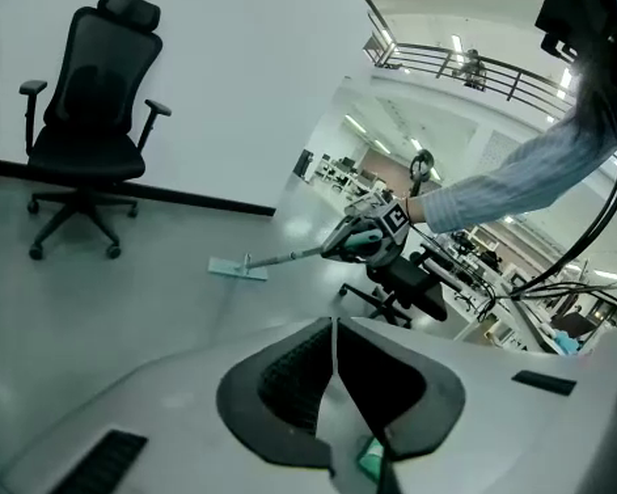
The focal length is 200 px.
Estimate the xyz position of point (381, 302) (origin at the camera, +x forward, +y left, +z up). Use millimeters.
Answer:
(1284, -493, -386)

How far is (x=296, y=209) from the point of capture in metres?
2.57

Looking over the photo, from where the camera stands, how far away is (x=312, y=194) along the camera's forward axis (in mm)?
3596

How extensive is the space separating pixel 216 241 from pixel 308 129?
45.86 inches

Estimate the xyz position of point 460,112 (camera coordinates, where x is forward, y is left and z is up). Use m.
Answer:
(1.841, -2.053, 1.811)

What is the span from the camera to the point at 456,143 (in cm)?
273.2

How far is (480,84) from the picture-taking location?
162.5 cm

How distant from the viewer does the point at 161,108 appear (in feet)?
2.15

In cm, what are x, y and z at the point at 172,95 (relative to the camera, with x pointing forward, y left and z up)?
(85.5, 83.8, 85.9)

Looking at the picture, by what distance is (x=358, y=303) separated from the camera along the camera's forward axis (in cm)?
147.2

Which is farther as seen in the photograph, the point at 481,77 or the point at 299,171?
the point at 299,171

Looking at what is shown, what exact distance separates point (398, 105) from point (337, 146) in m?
1.93

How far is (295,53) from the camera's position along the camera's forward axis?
985mm

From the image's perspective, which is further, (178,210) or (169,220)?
(178,210)

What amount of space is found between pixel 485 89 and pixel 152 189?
4.03m

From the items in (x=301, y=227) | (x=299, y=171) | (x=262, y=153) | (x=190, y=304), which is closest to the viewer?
(x=190, y=304)

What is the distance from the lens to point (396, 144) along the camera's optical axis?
12.677ft

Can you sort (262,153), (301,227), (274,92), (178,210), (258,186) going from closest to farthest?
(274,92)
(178,210)
(262,153)
(258,186)
(301,227)

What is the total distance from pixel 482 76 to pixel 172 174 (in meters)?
4.01

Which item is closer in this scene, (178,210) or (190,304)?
(190,304)

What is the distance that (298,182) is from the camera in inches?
151.32

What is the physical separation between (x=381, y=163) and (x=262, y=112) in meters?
4.09

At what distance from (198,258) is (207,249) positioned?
110 millimetres
